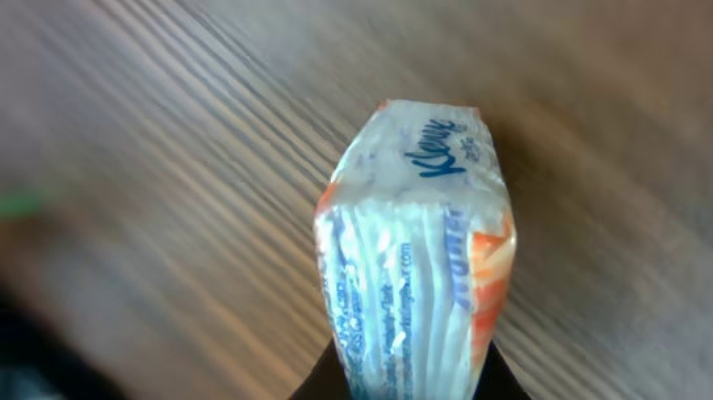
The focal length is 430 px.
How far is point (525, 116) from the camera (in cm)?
10.6
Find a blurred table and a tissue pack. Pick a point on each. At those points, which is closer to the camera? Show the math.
Blurred table: at (680, 87), depth: about 9.2 cm
Tissue pack: at (416, 245), depth: about 6.0 cm
Compare the depths: 6.0 < 9.2
Closer to the camera: tissue pack
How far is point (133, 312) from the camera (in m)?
0.206
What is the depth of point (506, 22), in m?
0.101
